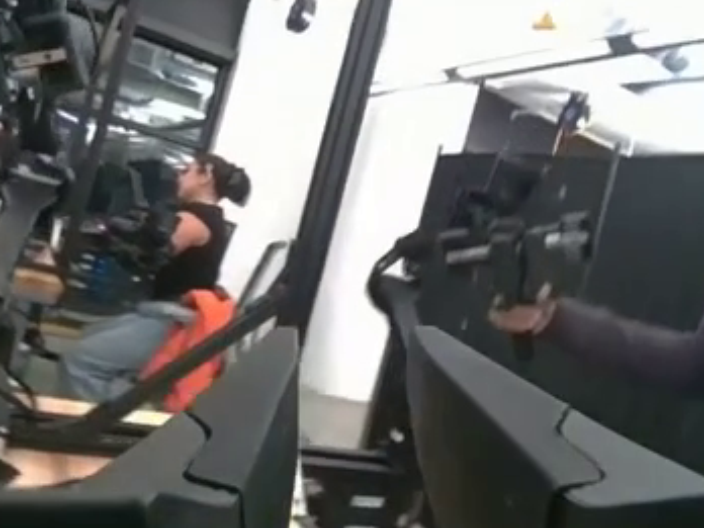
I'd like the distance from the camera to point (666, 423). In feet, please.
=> Looks like 7.0 feet.
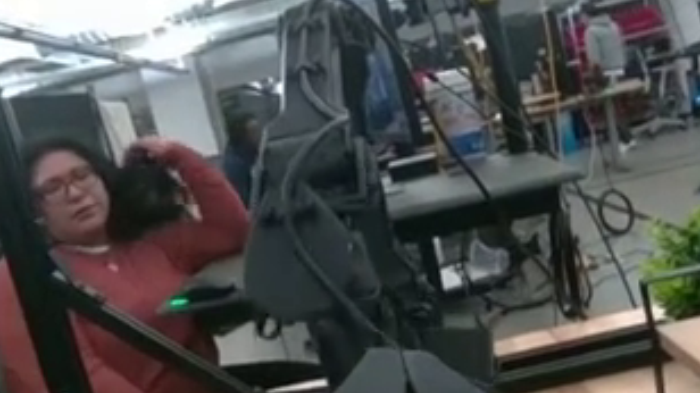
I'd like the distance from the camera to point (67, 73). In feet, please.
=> Looks like 14.3 feet.
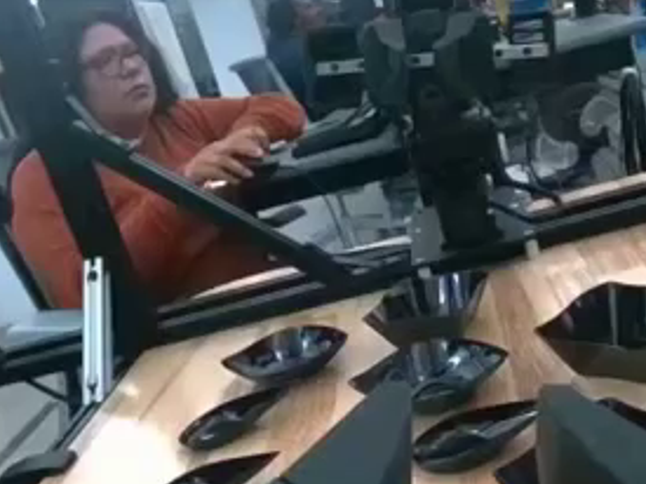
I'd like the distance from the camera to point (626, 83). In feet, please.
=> Looks like 4.5 feet.
